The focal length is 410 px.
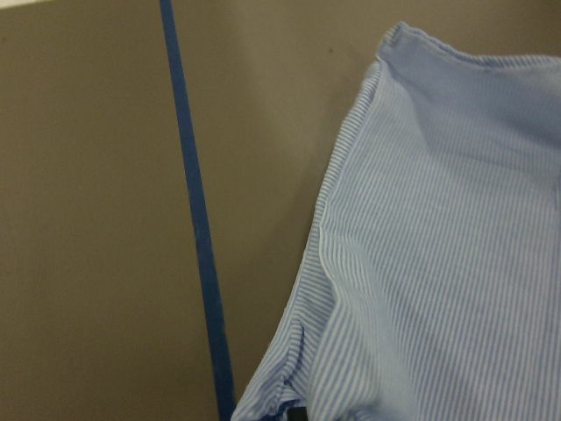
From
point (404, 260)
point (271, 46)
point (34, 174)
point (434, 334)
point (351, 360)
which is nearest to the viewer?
point (351, 360)

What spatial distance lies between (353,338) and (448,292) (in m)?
0.070

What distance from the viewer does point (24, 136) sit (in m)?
0.301

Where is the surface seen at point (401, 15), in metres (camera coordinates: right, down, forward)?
(0.100, -0.165, 0.340)

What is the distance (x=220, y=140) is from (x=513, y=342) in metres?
0.216

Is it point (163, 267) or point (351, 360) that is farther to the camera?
point (163, 267)

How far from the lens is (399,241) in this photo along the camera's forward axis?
23.2 centimetres

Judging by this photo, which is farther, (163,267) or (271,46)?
(271,46)

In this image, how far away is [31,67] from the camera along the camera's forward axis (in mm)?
334

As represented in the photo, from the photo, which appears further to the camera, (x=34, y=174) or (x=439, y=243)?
(x=34, y=174)

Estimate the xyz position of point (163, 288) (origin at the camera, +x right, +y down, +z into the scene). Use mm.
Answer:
(-70, 45, 244)

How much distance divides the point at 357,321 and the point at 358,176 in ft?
0.314

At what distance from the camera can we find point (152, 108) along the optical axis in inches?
12.10

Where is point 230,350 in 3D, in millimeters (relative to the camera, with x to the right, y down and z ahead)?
(-28, 76, 225)

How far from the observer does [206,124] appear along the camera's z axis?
11.72 inches

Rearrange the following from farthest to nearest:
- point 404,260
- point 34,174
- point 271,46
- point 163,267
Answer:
point 271,46, point 34,174, point 163,267, point 404,260

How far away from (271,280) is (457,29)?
0.255m

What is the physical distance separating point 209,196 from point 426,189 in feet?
0.451

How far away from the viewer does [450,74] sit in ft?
0.876

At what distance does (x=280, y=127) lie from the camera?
293mm

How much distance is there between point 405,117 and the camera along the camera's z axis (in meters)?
0.268

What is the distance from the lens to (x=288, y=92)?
30.8 centimetres
